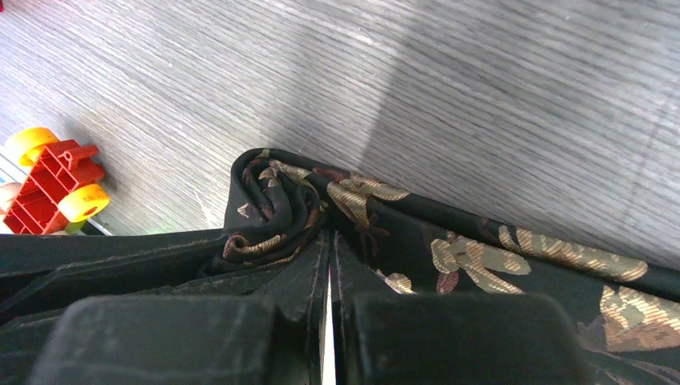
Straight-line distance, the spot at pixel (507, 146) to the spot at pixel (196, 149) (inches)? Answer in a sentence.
The straight-line distance between the spot at pixel (507, 146) and the spot at pixel (196, 149) is 5.6 inches.

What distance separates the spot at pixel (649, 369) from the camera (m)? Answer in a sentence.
From where the picture was taken, the spot at pixel (649, 369) is about 0.094 metres away.

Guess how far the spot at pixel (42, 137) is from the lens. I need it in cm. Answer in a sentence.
The spot at pixel (42, 137) has a depth from the camera of 21.9 centimetres.

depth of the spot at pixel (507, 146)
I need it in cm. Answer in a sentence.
Looking through the camera, the spot at pixel (507, 146) is about 9.8 centimetres away.

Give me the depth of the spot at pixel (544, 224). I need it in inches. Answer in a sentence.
The estimated depth of the spot at pixel (544, 224) from the camera is 4.1 inches.

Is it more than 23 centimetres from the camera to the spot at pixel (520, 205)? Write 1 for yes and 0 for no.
0

